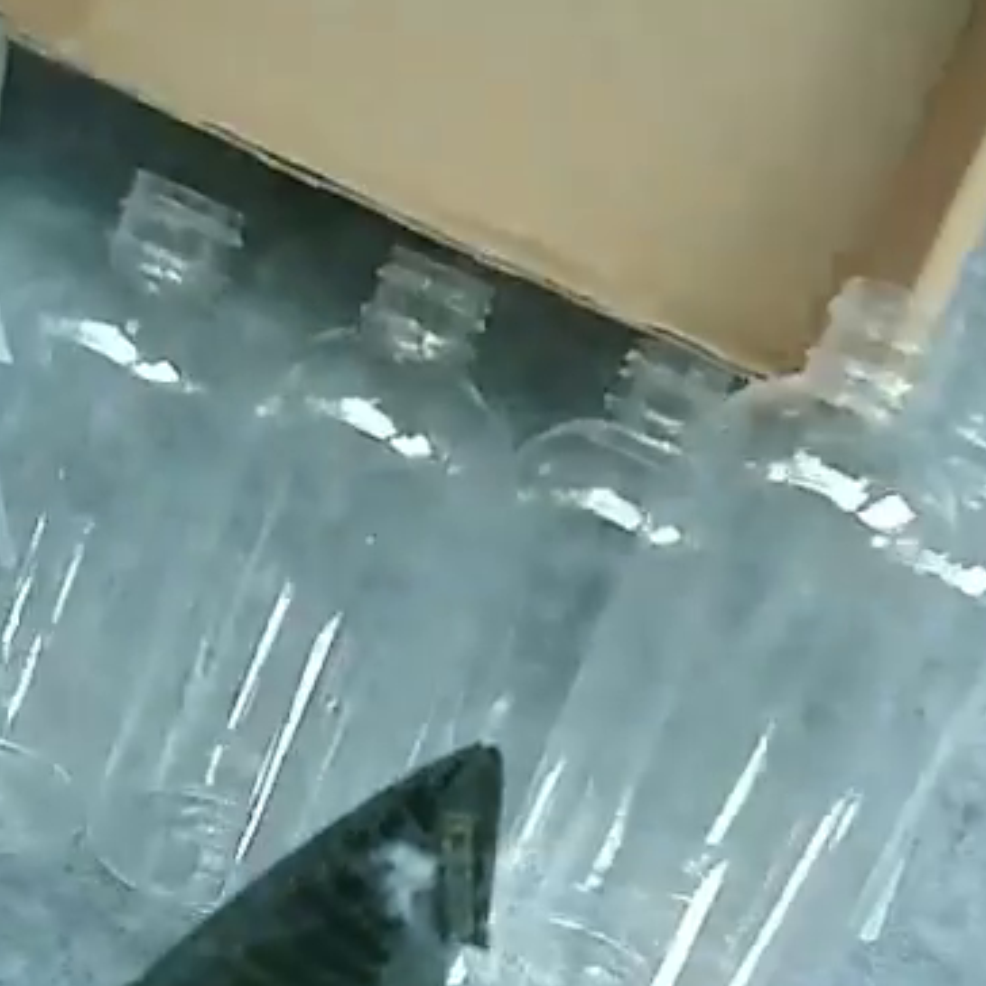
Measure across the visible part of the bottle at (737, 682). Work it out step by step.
Actual size ≈ 6.7 cm
Edge pixels: (608, 607), (913, 784)
Apparent size = √((913 − 608)² + (784 − 607)²) = 353 px
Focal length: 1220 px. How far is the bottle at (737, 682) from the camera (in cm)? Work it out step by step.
Distance = focal length × actual size / apparent size = 1220 × 6.7 / 353 = 23.2 cm
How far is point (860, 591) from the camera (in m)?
0.225
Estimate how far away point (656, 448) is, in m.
0.221
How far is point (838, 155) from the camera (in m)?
0.213
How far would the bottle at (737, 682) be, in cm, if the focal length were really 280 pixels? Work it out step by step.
Distance = focal length × actual size / apparent size = 280 × 6.7 / 353 = 5.3 cm
